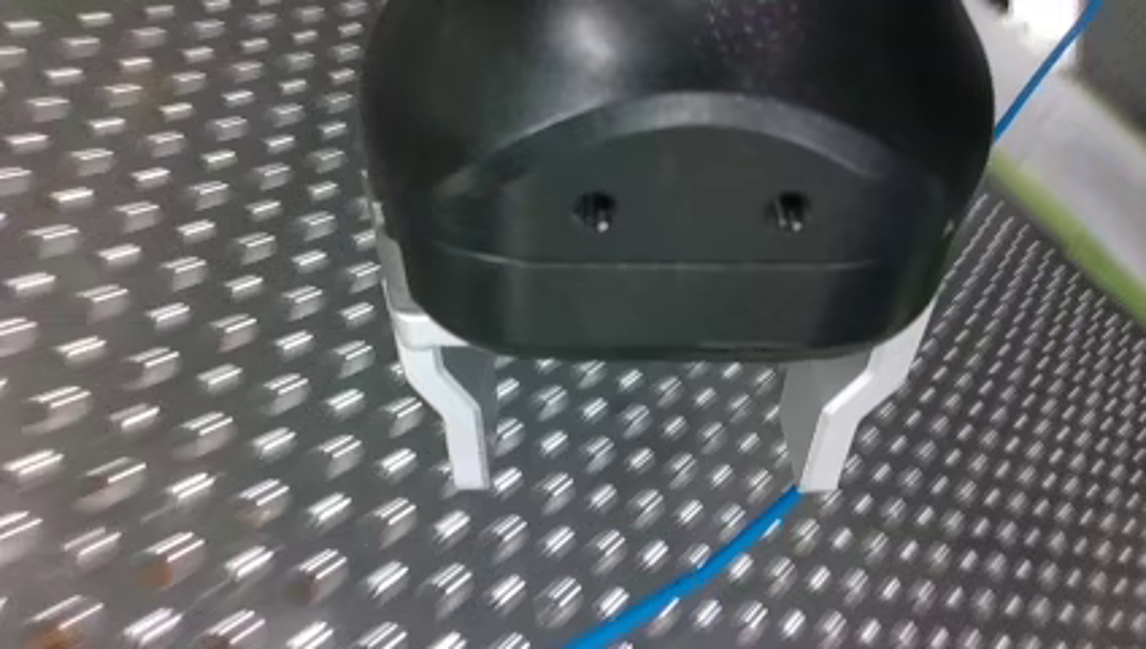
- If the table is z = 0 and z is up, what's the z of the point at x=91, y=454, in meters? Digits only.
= 0.000
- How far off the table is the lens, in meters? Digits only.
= 0.172
